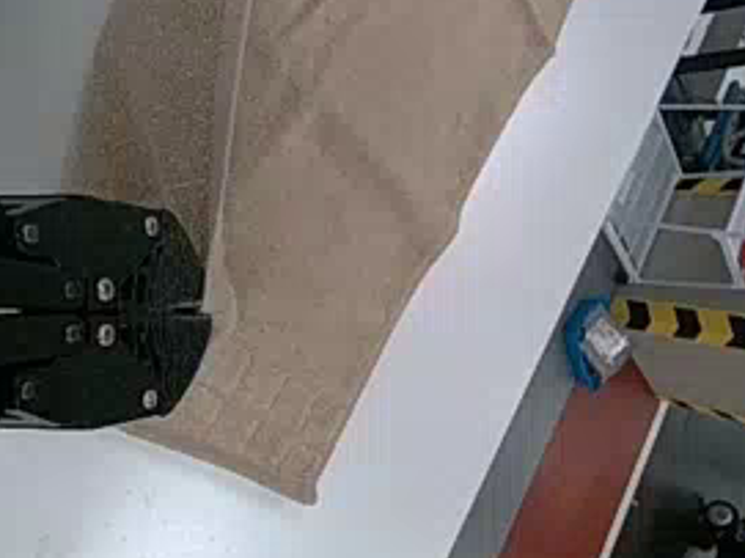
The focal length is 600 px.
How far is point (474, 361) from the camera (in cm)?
49.3
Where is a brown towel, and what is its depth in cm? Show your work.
Pixel: (375, 83)
Opposite edges: (88, 89), (443, 245)
Span in the image = sqrt((443 - 88)^2 + (245 - 89)^2) = 388 px
Real span ≈ 24.3 cm
Depth = focal length * real span / span in the image = 600 * 24.3 / 388 = 37.6 cm
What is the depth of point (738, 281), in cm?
201.7
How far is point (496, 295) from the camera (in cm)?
50.1
